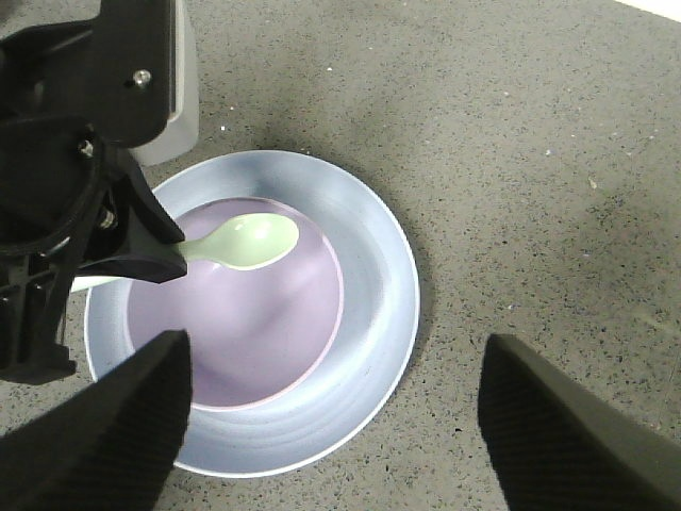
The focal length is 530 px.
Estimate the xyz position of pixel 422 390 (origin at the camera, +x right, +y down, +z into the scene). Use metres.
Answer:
(0.054, 0.100, 0.349)

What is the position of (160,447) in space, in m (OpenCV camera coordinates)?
(-0.034, 0.039, 0.099)

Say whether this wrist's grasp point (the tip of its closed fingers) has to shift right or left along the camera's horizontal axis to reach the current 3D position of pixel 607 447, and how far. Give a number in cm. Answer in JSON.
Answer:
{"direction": "right", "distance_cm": 3.7}

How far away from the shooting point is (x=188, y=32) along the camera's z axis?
0.185 metres

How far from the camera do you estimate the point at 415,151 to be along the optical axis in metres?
0.428

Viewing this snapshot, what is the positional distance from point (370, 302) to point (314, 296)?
0.134 ft

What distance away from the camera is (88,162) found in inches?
8.04

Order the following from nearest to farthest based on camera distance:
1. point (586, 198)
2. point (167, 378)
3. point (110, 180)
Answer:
point (167, 378), point (110, 180), point (586, 198)

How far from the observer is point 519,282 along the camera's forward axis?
0.378 metres

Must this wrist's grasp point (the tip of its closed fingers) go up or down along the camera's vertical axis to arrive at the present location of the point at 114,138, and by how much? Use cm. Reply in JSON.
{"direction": "up", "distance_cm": 6.3}

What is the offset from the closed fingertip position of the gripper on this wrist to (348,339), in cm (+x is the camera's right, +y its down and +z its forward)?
(0.5, 3.8, 23.9)

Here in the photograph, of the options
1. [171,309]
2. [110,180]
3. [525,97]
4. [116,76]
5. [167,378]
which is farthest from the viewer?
[525,97]

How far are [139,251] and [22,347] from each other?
0.066m

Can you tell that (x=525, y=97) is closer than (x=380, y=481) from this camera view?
No

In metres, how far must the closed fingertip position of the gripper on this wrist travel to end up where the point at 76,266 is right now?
0.127

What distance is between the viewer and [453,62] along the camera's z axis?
467mm

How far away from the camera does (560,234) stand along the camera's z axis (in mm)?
392

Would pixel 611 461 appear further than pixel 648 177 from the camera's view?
No

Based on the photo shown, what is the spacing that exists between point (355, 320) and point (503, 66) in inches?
10.42

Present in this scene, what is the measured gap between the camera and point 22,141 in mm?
185

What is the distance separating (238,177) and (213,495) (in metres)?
0.220

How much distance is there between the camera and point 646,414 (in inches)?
13.31

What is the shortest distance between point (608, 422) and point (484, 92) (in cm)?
40.8

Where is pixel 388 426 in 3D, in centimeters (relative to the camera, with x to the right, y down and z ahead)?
(3.1, 12.1, 34.1)

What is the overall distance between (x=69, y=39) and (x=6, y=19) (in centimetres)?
42.7

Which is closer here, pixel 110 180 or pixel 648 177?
pixel 110 180

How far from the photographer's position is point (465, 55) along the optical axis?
1.541 feet
